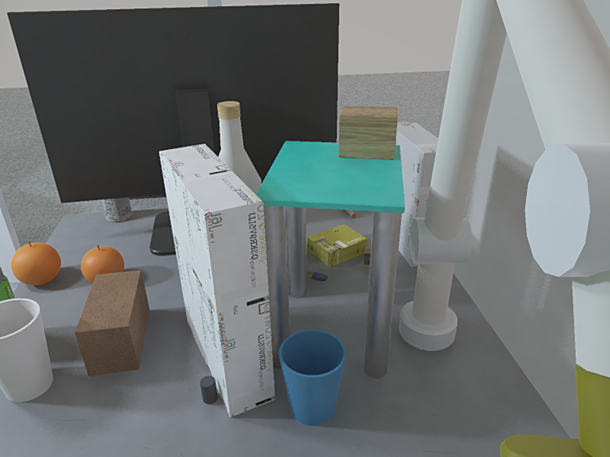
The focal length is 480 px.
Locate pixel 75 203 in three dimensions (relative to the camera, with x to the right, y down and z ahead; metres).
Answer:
(-1.178, -0.127, 2.476)

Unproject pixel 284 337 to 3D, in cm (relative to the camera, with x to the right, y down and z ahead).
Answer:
(-2.6, 13.8, 61.2)

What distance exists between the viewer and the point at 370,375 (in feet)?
2.028

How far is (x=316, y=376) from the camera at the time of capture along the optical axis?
503 millimetres

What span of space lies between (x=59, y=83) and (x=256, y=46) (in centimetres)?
32.8

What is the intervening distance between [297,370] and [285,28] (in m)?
0.560

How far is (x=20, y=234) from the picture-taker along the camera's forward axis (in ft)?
7.200

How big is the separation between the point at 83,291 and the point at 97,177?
0.213 meters

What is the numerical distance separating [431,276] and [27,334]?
0.489 meters

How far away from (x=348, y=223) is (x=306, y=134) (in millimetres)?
203

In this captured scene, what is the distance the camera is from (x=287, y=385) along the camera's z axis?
1.759 ft

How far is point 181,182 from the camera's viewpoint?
0.502 metres

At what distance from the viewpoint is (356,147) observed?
606 mm

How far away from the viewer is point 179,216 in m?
0.561

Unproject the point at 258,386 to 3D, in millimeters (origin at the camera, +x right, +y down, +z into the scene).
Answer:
(-55, 186, 565)

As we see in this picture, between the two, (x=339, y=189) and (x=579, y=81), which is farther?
(x=339, y=189)

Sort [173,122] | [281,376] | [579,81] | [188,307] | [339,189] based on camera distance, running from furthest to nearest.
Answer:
[173,122]
[188,307]
[281,376]
[339,189]
[579,81]

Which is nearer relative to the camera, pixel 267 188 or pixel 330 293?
pixel 267 188

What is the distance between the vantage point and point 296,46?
2.721ft

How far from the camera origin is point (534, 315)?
0.859 metres

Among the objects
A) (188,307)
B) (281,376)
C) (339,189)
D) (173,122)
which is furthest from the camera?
(173,122)

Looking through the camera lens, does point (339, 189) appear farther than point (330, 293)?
No

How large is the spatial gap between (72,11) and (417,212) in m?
0.626
